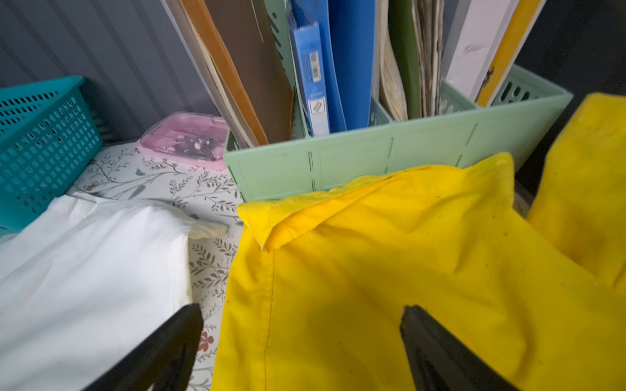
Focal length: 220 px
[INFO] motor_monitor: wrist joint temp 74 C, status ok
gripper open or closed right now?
It's open, with the two dark fingers apart.
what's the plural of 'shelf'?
Shelves
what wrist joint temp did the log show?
74 C
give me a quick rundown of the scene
Yellow fabric is spread across the front and right, with a white cloth on the left, all on a surface with a leafy print. Behind them is a pale green basket holding folders and files, plus a teal basket and a small pink container off to the left. Two dark gripper fingers show at the bottom edge.
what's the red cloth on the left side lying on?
The cloth on the left is white, not red, and it's lying on a surface with a leafy print.
What's the distance to the spot at pixel 421,283 from the camera position, in centimeters?
19.1
How much more distant than the spot at pixel 415,317 is the green file organiser seen at 372,155, in centimeters?
13.4
